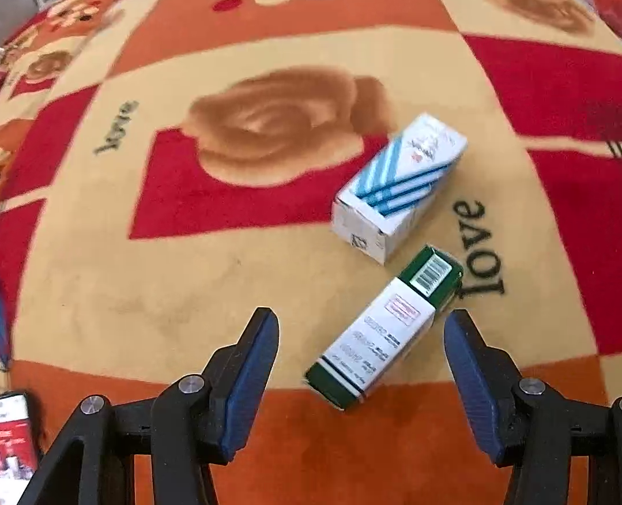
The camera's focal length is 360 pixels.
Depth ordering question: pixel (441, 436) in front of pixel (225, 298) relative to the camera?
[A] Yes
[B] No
[A]
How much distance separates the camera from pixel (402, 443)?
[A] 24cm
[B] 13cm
[B]
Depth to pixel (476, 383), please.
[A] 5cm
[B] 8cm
[B]
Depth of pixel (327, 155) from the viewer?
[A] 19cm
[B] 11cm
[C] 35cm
[A]
